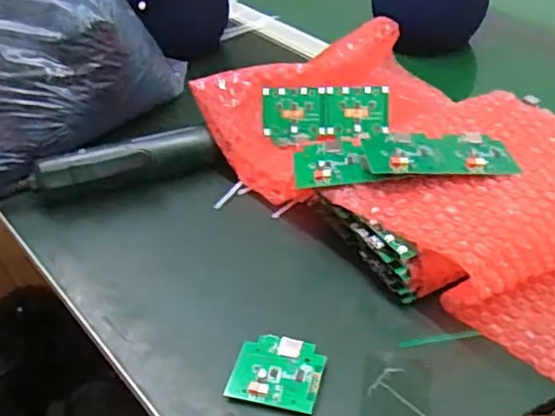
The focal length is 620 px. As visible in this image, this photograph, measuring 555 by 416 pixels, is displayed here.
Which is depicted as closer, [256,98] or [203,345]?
[203,345]

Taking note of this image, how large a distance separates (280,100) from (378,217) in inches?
7.38

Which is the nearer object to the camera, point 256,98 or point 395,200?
point 395,200

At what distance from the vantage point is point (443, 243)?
0.414 meters

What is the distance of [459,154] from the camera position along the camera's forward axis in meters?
0.480

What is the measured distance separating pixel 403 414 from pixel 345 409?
0.121ft

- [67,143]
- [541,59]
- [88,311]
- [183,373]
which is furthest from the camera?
[541,59]

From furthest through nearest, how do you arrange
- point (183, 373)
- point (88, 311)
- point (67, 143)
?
point (67, 143), point (88, 311), point (183, 373)

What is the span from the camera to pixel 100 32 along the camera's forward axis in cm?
58.2

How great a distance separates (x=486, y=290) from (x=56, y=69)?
1.401 ft

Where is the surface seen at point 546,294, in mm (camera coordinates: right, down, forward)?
(200, 65, 456)

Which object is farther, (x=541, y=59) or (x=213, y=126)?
(x=541, y=59)

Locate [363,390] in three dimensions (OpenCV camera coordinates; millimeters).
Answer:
(58, 122, 406)

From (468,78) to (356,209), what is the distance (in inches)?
17.49

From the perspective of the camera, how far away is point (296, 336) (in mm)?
452

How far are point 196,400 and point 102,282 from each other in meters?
0.153

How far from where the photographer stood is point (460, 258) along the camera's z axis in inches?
15.93

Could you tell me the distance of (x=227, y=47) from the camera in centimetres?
84.9

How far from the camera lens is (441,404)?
392 millimetres

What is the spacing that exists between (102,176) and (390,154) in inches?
10.59

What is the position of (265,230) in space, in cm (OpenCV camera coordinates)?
(-1.0, 2.1, 54.8)

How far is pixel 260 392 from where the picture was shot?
40.4 centimetres

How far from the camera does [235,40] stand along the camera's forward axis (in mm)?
851
